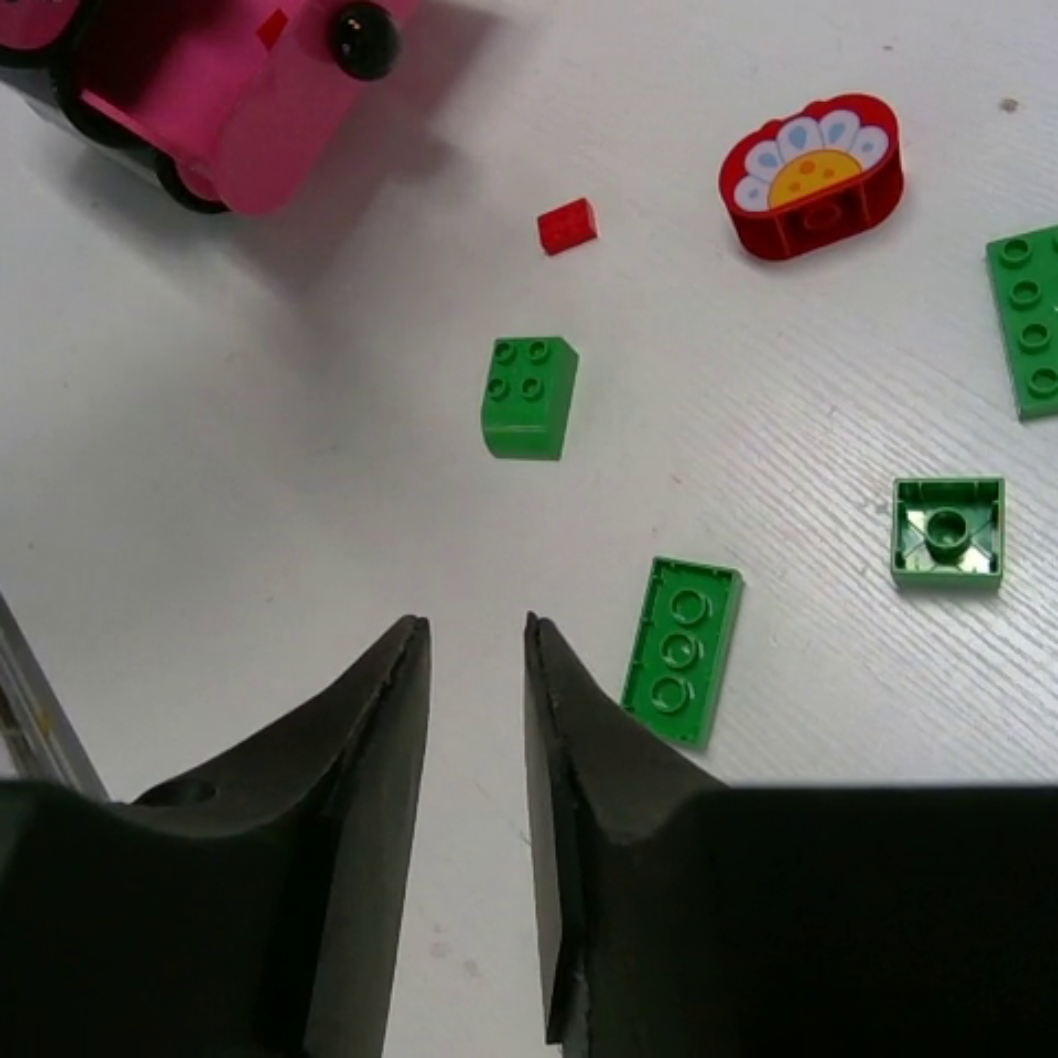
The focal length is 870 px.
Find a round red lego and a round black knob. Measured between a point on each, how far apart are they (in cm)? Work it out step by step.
Round red lego: pixel (812, 177), depth ≈ 30.7 cm
Round black knob: pixel (375, 56), depth ≈ 36.3 cm
Gap in the image plane ≈ 18.2 cm
Depth gap = 36.3 − 30.7 = 5.6 cm
Total distance = √(gap in the image plane² + depth gap²) = √(18.2² + 5.6²) = 19.0 cm
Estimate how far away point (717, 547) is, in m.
0.32
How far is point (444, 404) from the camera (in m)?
0.40
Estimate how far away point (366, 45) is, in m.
0.36
